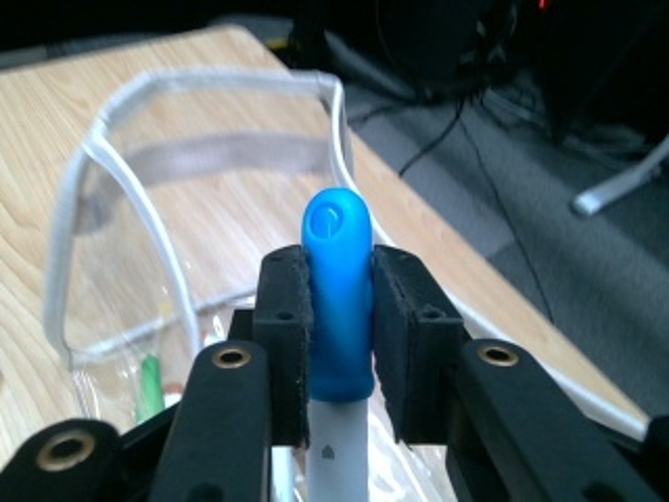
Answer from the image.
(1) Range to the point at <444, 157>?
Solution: 160.3 cm
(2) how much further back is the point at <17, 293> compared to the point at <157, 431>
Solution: 26.5 cm
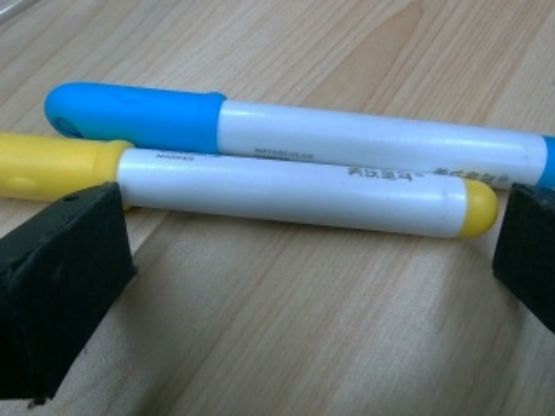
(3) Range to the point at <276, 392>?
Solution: 8.4 cm
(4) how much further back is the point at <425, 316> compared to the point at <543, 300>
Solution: 2.1 cm
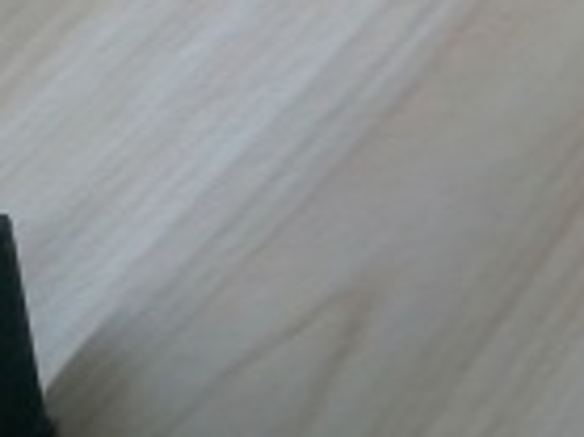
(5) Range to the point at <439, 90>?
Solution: 11.0 cm
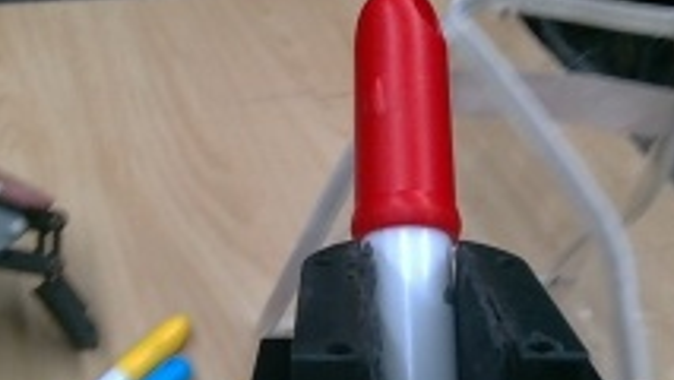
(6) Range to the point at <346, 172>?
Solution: 29.4 cm
